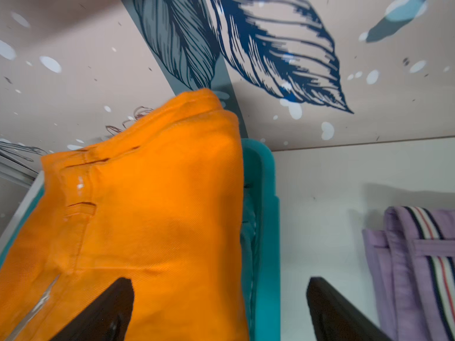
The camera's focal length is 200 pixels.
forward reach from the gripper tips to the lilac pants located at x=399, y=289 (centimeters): 5.3
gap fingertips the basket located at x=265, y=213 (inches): 3.7
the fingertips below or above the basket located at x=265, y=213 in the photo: below
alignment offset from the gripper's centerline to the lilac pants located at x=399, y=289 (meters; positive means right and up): [0.161, -0.075]
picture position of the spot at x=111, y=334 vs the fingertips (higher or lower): lower
